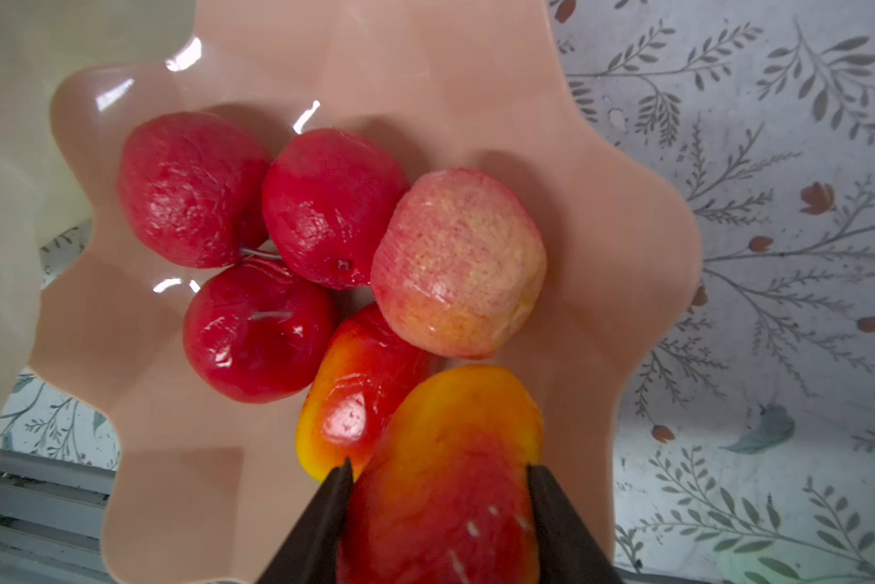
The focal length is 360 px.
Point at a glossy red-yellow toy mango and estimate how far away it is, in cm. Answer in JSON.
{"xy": [438, 540], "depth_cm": 7.0}
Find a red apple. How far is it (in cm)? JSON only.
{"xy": [334, 186], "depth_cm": 12.8}
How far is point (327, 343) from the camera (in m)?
0.159
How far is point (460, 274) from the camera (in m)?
0.106
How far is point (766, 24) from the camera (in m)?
0.146
